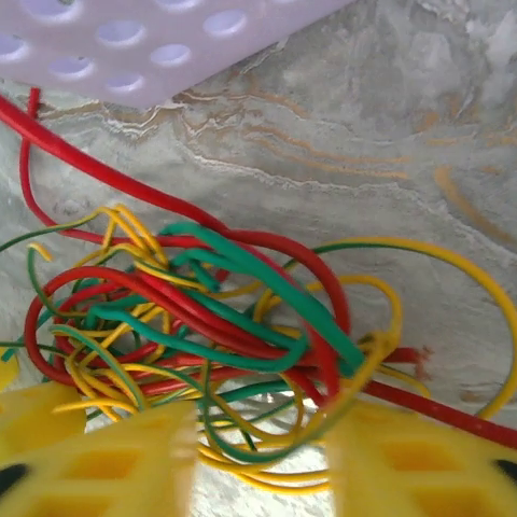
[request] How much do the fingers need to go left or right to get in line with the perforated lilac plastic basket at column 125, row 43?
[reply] 2.7 centimetres to the left
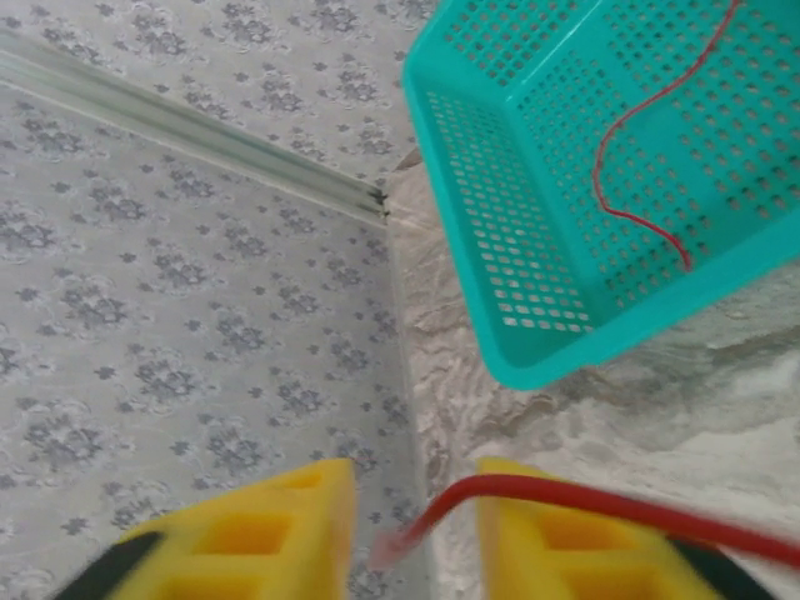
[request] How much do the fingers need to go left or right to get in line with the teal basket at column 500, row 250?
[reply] 6.3 centimetres to the right
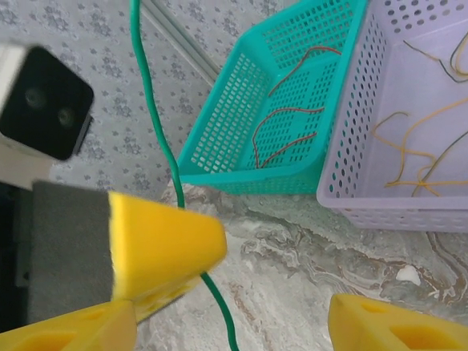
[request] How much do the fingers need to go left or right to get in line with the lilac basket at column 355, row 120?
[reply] 15.5 centimetres to the right
